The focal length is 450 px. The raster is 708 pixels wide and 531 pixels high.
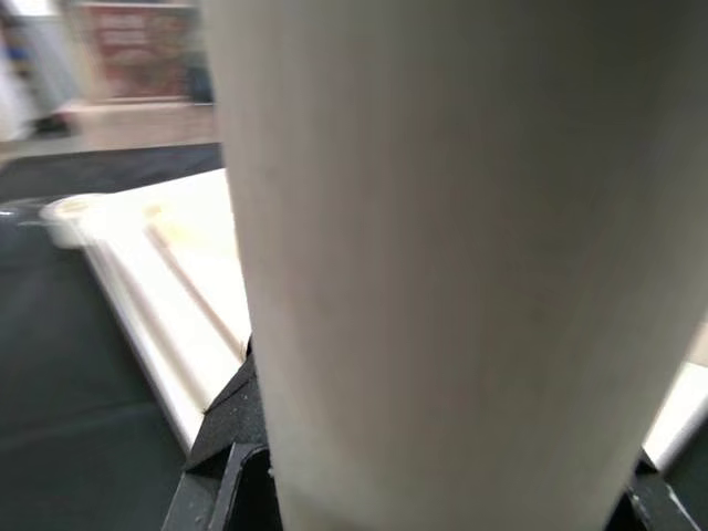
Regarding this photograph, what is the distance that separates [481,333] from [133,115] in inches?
41.32

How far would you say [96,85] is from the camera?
3.070 feet

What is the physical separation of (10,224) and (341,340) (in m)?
0.551

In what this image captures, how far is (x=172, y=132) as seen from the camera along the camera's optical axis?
954 millimetres

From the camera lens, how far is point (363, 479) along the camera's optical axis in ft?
0.200

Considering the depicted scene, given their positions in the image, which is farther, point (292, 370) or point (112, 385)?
point (112, 385)

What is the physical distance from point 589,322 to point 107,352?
1.119ft

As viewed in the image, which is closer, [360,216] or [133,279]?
[360,216]

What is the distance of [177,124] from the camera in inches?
37.37

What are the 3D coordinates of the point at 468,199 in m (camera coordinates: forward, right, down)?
(0.044, 0.011, -0.006)

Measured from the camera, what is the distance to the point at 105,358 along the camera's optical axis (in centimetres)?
31.2

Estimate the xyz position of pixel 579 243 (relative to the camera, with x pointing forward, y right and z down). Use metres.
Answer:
(0.044, 0.022, -0.002)

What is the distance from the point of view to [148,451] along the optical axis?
25.2cm

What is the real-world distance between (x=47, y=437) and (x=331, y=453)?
27.7 centimetres

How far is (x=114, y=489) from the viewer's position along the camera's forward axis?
0.234m

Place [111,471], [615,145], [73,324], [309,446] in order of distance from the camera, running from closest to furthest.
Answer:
[615,145], [309,446], [111,471], [73,324]

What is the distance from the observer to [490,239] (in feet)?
0.147

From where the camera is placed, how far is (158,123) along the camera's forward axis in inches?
37.12

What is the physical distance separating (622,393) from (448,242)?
0.028m

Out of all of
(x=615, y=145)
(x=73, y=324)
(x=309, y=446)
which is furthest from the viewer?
(x=73, y=324)

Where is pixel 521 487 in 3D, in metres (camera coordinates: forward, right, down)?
(0.058, 0.021, 0.029)

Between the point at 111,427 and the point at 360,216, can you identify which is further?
the point at 111,427

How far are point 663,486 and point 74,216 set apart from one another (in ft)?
1.552
